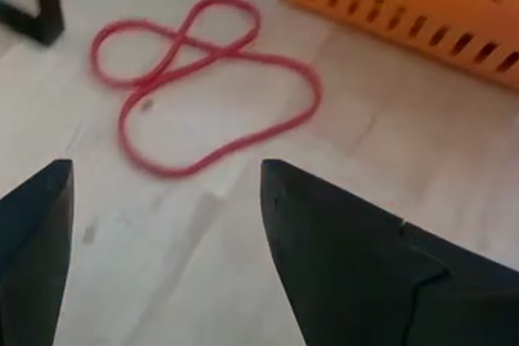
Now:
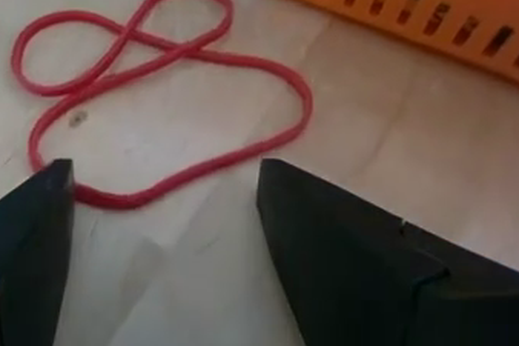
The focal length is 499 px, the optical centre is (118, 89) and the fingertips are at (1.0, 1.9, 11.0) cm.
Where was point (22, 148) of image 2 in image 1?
[109, 130]
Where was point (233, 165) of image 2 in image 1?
[264, 140]
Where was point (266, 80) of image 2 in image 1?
[287, 75]
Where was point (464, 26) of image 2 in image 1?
[437, 33]
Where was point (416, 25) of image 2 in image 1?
[401, 31]
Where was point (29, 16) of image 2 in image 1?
[100, 23]
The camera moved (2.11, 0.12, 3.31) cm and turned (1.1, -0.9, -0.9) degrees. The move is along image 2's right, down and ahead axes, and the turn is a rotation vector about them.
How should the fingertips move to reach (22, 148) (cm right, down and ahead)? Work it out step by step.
Same point in image 1: (109, 130)
Lens distortion: small
Corrected for the turn = (109, 130) rotated by (-1.1, 0.9, 0.9) degrees = (116, 140)
Parallax in x = 116 − 22 = 94 px
Pixels from centre = 116 − 118 = -2 px
Depth = (focal length × move right − pixels from centre × move ahead) / parallax = (499 × 2.11 − (-2) × 3.31) / 94 = (1052.89 − (-6.62)) / 94 = 1059.51 / 94 = 11.3 cm
Right of the camera = (x − centre x) × depth / focal length = (22 − 118) × 11.3 / 499 = -2.2 cm
Down from the camera = (y − centre y) × depth / focal length = (148 − 89) × 11.3 / 499 = 1.3 cm
From the fingertips = (right, down, depth) − fingertips = (-2.2, 1.3, 11.3) − (1.0, 1.9, 11.0) = (-3.2, -0.6, 0.3) cm
Between the fingers? maybe
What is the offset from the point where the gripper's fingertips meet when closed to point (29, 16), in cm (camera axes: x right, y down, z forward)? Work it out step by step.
Same point in image 1: (100, 23)
Lens distortion: small
Corrected for the turn = (100, 23) rotated by (-1.1, 0.9, 0.9) degrees = (109, 33)
Parallax in x = 109 − 29 = 80 px
Pixels from centre = 109 − 118 = -9 px
Depth = (focal length × move right − pixels from centre × move ahead) / parallax = (499 × 2.11 − (-9) × 3.31) / 80 = (1052.89 − (-29.79)) / 80 = 1082.68 / 80 = 13.5 cm
Right of the camera = (x − centre x) × depth / focal length = (29 − 118) × 13.5 / 499 = -2.4 cm
Down from the camera = (y − centre y) × depth / focal length = (16 − 89) × 13.5 / 499 = -2.0 cm
From the fingertips = (right, down, depth) − fingertips = (-2.4, -2.0, 13.5) − (1.0, 1.9, 11.0) = (-3.4, -3.9, 2.5) cm
Between the fingers? no
